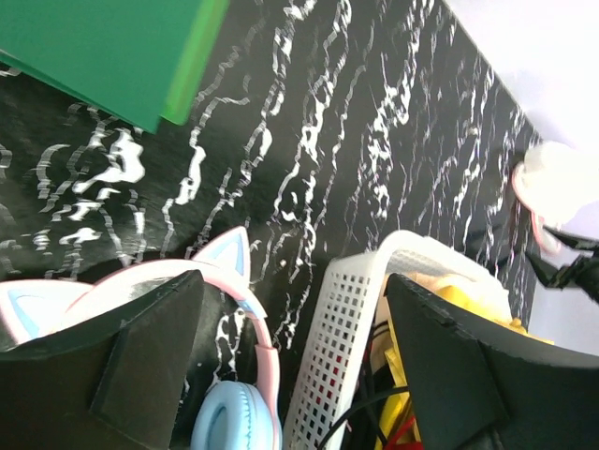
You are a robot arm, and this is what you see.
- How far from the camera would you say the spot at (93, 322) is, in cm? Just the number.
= 8.8
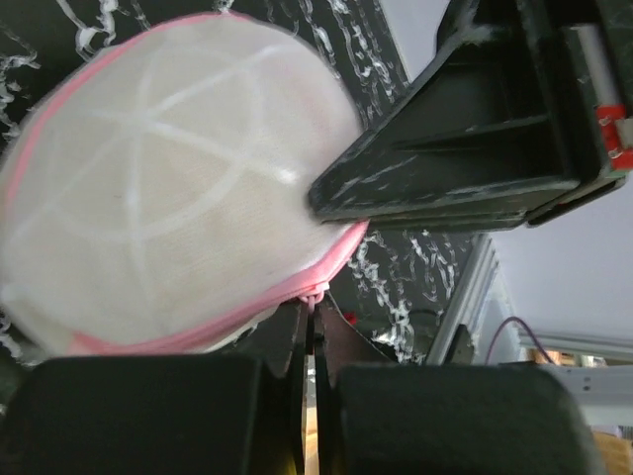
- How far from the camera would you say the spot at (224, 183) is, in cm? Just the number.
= 12.9
